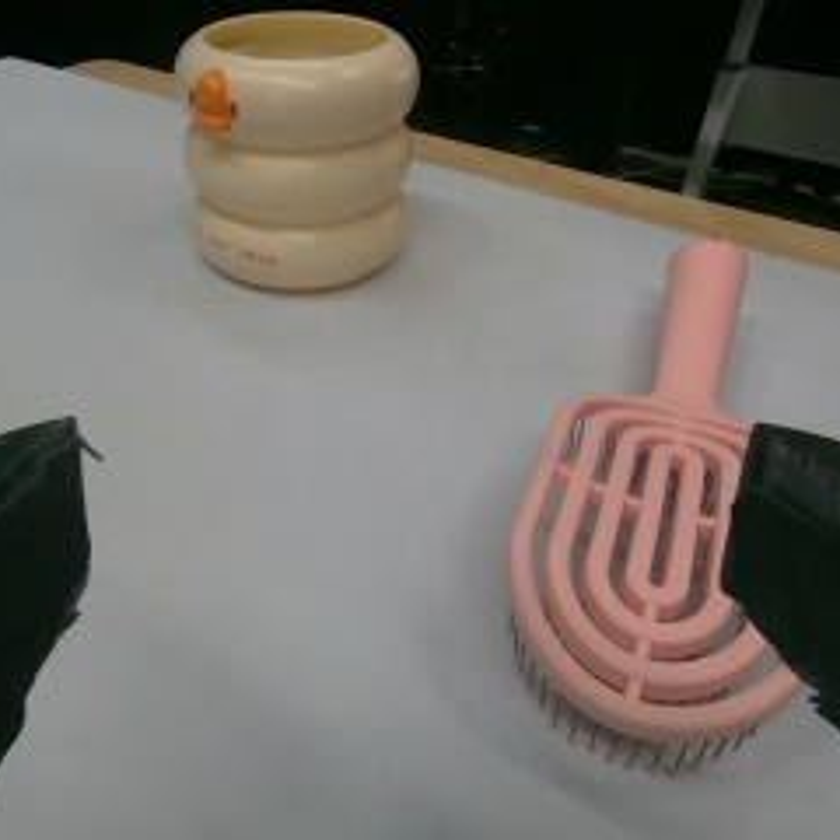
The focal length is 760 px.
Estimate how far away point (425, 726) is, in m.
0.189
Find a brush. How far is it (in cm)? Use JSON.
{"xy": [642, 544], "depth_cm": 19.1}
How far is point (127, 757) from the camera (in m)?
0.183
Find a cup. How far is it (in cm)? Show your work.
Pixel: (295, 145)
Edge pixels: (183, 152), (411, 152)
Apparent size = 411 − 183 = 228 px
Physical size ≈ 9.7 cm
Depth = focal length × physical size ÷ apparent size = 760 × 9.7 ÷ 228 = 32.3 cm
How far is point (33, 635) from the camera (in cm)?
7.7
